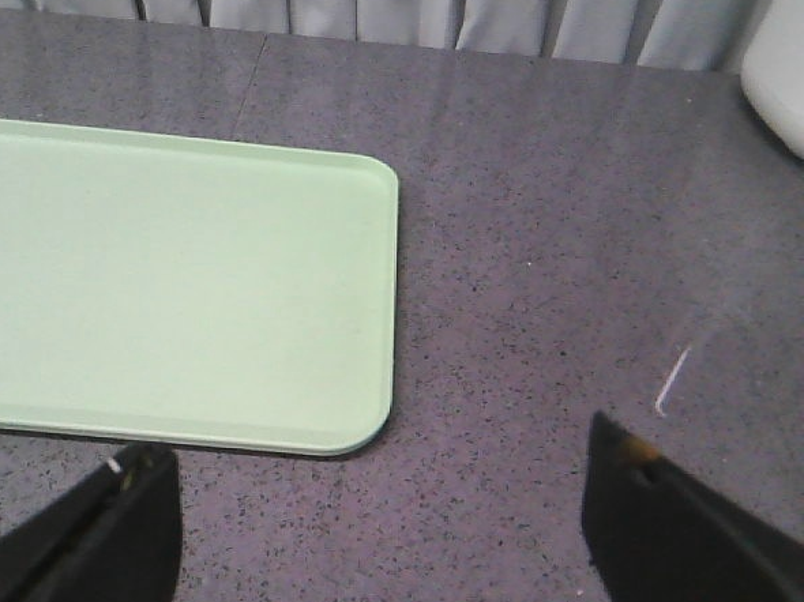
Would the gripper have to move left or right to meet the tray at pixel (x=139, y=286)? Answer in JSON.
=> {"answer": "left"}
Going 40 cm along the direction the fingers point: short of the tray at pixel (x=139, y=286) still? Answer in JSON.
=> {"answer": false}
